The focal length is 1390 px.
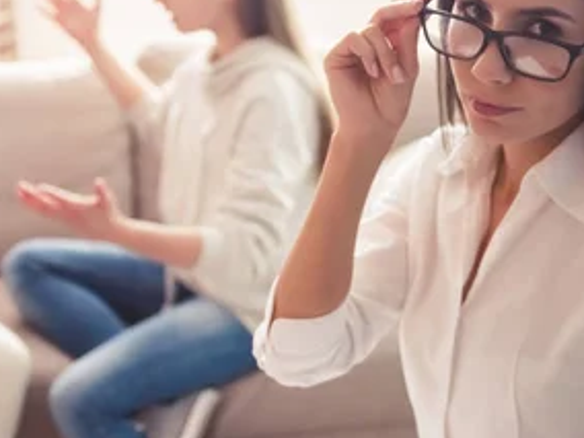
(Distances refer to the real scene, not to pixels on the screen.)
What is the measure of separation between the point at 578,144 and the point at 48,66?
1694 millimetres

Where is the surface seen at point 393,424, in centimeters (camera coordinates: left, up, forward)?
(-17, -34, 234)

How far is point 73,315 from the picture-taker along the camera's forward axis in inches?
93.0

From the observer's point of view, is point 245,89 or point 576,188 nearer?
point 576,188

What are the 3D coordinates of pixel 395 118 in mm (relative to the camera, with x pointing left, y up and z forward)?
(-100, 97, 1364)

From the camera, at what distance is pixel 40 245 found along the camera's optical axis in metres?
2.49

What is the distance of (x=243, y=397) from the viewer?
7.27ft

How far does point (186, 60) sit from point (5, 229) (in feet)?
1.61

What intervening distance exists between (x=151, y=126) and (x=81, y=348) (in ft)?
1.67

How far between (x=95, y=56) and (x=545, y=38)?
154 cm

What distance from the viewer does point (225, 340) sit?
2205 millimetres

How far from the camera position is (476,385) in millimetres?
1311

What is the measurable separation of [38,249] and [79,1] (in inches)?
19.0

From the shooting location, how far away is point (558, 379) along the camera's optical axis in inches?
48.9

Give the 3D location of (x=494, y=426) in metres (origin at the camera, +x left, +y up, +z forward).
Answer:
(-0.18, -0.19, 1.29)

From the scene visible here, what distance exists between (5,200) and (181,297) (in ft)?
1.59

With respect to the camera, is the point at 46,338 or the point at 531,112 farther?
the point at 46,338

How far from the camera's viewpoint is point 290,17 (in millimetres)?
2324

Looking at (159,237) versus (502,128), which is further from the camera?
(159,237)

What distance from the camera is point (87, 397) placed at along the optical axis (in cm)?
214

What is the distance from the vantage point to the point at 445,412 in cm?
135
